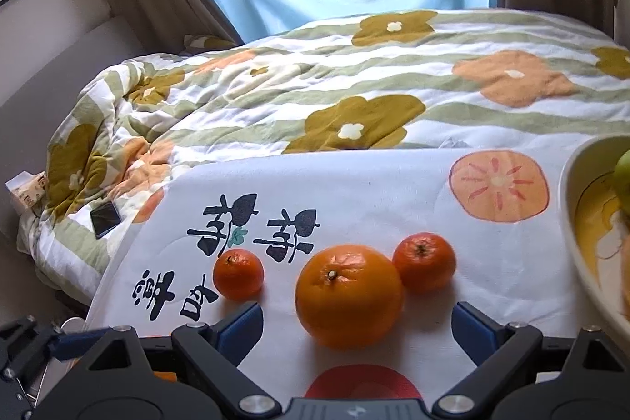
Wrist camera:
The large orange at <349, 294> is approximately 5.9 centimeters in width.
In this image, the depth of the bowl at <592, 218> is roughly 20.5 centimeters.
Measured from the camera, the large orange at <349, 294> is 17.1 centimeters away.
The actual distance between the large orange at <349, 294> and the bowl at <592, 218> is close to 18.5 centimeters.
